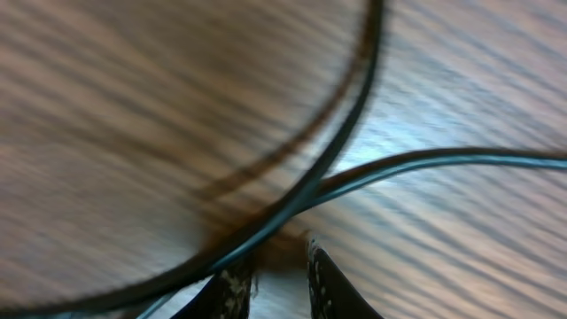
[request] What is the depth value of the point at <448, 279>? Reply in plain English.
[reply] From the viewpoint of this photo, the point at <448, 279> is 10.1 cm away.
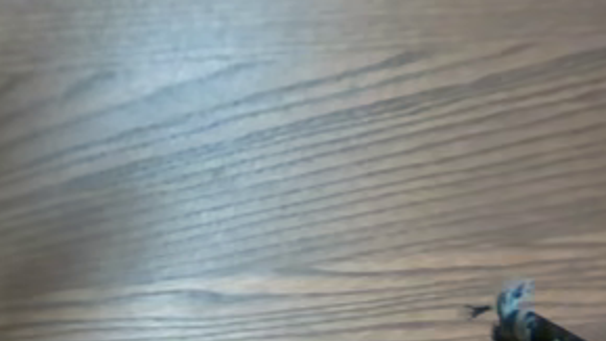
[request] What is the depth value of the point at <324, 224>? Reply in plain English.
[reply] From the viewpoint of this photo, the point at <324, 224> is 40.9 cm away.
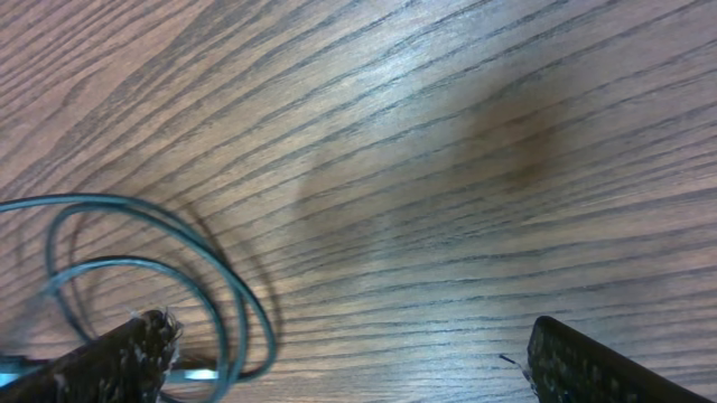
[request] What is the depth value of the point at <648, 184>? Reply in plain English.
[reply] From the viewpoint of this photo, the point at <648, 184> is 12.0 cm away.
